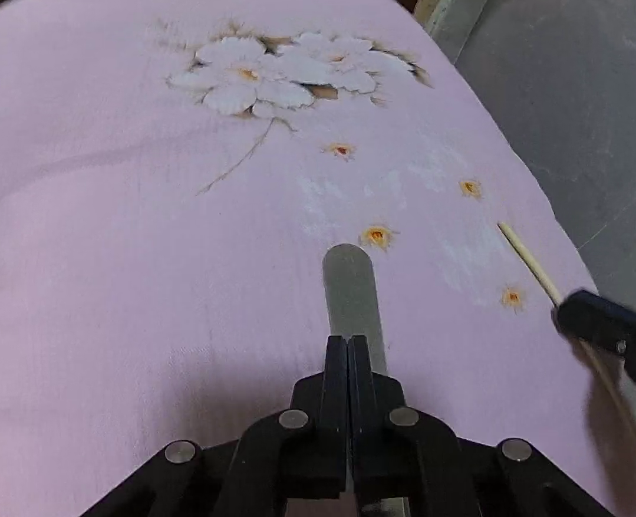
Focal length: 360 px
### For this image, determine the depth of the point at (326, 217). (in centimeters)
Around 16 cm.

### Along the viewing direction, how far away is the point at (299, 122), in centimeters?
Around 19 cm.

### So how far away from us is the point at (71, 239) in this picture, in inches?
Around 5 in.

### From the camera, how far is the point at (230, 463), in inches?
Around 3 in.

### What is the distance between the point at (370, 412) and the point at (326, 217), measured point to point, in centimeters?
Around 9 cm.

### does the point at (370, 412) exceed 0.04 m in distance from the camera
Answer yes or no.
Yes.

